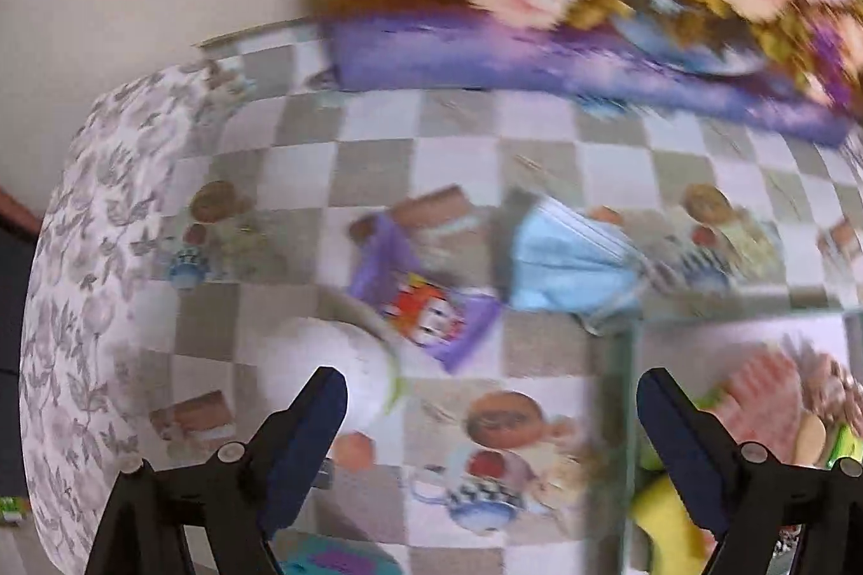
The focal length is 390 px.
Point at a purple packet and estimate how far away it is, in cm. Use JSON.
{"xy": [446, 320], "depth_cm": 22.7}
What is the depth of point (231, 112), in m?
0.304
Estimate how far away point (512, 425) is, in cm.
24.1
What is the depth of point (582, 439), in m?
0.239
